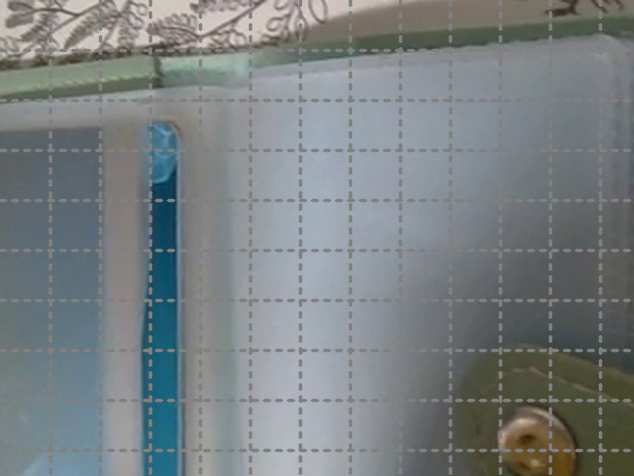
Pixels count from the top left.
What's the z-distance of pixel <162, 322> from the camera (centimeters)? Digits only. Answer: 12.3
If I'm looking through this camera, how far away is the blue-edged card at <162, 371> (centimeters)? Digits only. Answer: 12.3
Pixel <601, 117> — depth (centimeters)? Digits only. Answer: 7.9
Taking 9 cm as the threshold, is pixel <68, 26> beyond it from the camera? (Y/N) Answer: Y
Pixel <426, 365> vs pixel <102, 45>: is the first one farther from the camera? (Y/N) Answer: N
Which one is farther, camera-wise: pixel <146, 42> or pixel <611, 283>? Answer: pixel <146, 42>
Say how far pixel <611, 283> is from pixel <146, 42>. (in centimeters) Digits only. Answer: 9.0
